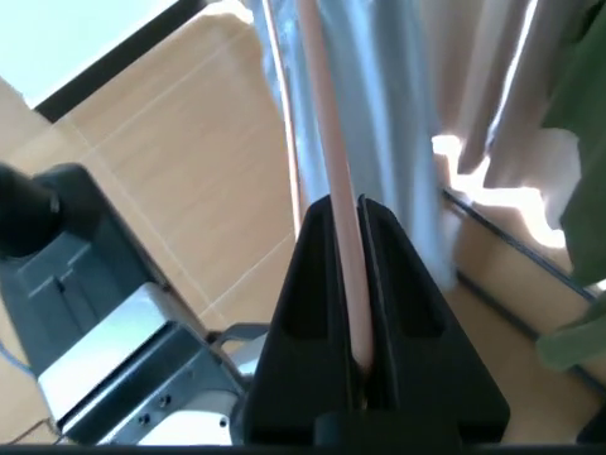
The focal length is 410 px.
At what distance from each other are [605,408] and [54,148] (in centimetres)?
191.0

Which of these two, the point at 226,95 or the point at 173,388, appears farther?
the point at 226,95

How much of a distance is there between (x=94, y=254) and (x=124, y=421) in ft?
0.543

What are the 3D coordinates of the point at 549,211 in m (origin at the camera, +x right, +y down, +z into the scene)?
(0.628, -0.040, 1.018)

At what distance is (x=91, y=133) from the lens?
5.215 feet

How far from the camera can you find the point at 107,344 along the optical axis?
0.384 meters

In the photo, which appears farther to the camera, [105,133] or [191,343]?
[105,133]

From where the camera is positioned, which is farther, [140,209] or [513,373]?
[140,209]

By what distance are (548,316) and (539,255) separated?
5.93 inches

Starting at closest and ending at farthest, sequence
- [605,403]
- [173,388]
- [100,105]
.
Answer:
[173,388] < [605,403] < [100,105]

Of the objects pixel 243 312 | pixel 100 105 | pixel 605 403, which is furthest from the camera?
pixel 100 105

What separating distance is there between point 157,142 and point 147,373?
124.1cm

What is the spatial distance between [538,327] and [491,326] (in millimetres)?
104

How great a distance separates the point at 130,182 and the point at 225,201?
0.388 meters

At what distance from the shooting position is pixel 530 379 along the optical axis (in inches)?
35.61

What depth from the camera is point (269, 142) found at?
1337 mm

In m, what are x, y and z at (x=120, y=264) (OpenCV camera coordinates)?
(-0.183, 0.037, 0.417)

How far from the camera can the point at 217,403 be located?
1.162ft

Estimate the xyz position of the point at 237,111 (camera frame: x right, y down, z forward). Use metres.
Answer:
(-0.224, -0.398, 1.421)

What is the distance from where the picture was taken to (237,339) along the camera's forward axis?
901mm

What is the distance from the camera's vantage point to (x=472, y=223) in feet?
3.508

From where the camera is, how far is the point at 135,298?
1.295 feet

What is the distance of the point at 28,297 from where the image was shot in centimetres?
42.5
